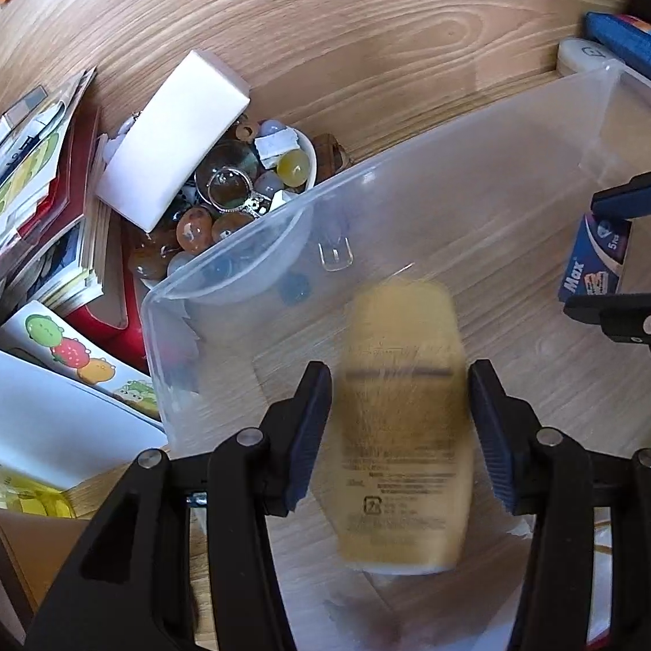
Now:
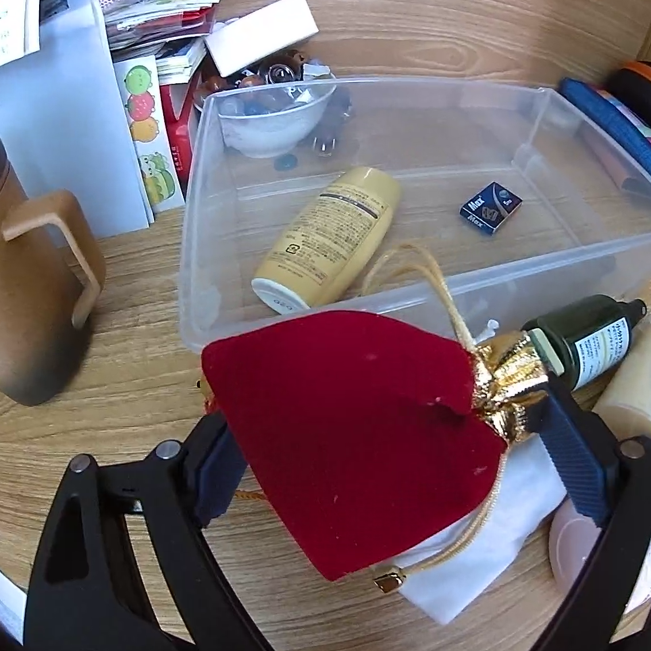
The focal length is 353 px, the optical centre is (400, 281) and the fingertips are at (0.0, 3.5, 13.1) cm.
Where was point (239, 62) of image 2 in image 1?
[160, 203]
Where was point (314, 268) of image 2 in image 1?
[421, 521]
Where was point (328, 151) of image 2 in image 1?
[344, 261]
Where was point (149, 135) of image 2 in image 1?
[106, 374]
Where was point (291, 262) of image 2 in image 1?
[385, 529]
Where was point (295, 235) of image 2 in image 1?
[360, 477]
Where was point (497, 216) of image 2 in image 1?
[608, 281]
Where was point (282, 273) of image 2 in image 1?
[384, 551]
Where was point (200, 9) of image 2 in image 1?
[51, 186]
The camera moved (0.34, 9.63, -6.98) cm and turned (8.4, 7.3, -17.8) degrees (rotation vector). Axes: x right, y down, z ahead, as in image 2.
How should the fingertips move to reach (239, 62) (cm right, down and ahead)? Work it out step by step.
Match in image 1: (160, 203)
Lens distortion: too large to triangulate
Depth ≈ 18.1 cm
Right of the camera ≈ -10.5 cm
Down from the camera ≈ -14.4 cm
Offset = (right, down, depth) - fingertips = (-10.5, -14.4, 18.1) - (0.0, 3.5, 13.1) = (-10.5, -17.9, 5.0) cm
Between the fingers? no
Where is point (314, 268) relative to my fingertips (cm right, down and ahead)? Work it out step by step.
Match in image 1: (421, 521)
Lens distortion: too large to triangulate
Depth ≈ 15.6 cm
Right of the camera = (x - centre x) × depth / focal length = (314 - 400) × 15.6 / 353 = -3.8 cm
Down from the camera = (y - centre y) × depth / focal length = (268 - 281) × 15.6 / 353 = -0.6 cm
Offset = (right, down, depth) - fingertips = (-3.8, -0.6, 15.6) - (0.0, 3.5, 13.1) = (-3.8, -4.1, 2.5) cm
Between the fingers? no
